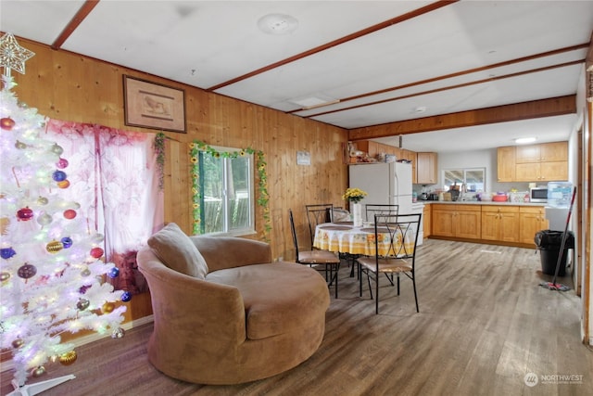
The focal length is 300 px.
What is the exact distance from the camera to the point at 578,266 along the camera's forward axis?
3.31 metres

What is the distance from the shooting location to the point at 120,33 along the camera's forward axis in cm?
221

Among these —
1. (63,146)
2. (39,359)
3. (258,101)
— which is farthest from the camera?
(258,101)

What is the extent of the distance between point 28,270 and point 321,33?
2442mm

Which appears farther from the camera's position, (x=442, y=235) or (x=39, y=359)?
(x=442, y=235)

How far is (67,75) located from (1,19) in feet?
1.67

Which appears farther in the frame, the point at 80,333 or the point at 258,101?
the point at 258,101

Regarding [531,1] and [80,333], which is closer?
[531,1]

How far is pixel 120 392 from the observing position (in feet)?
6.28

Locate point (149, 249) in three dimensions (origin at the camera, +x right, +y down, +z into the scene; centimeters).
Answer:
(-117, 40, 239)

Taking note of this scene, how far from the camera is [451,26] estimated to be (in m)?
2.13

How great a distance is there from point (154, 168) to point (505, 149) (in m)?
7.26

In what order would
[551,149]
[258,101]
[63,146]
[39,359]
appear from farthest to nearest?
1. [551,149]
2. [258,101]
3. [63,146]
4. [39,359]

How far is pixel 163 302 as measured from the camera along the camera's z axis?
6.81 ft

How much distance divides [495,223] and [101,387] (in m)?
7.13

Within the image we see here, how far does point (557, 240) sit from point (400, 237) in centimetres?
261

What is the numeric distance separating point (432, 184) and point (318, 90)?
5.71 m

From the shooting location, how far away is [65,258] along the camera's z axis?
193 centimetres

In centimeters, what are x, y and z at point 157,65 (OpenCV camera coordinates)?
(-129, -122, 279)

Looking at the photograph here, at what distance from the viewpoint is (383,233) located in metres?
3.22

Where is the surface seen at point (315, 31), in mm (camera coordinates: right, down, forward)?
(138, -1210, 2186)

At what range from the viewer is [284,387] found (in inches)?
76.3

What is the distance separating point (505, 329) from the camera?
265 cm
